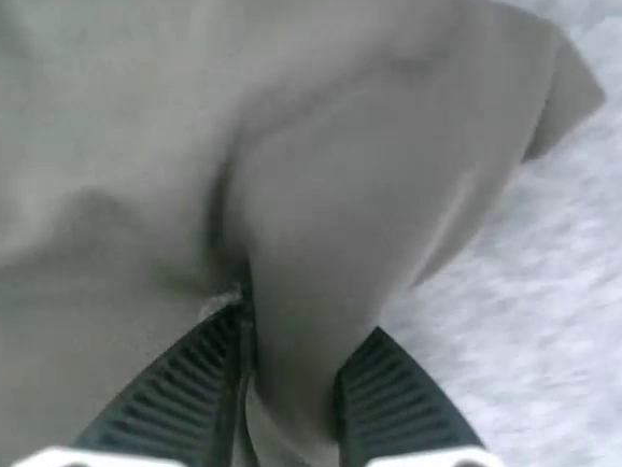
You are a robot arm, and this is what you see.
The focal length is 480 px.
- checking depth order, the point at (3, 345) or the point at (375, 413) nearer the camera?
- the point at (375, 413)
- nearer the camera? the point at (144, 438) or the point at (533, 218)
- the point at (144, 438)
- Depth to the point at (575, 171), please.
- 15 cm
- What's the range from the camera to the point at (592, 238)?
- 16 cm
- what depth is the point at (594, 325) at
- 17 cm
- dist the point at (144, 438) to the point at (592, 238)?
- 15 cm
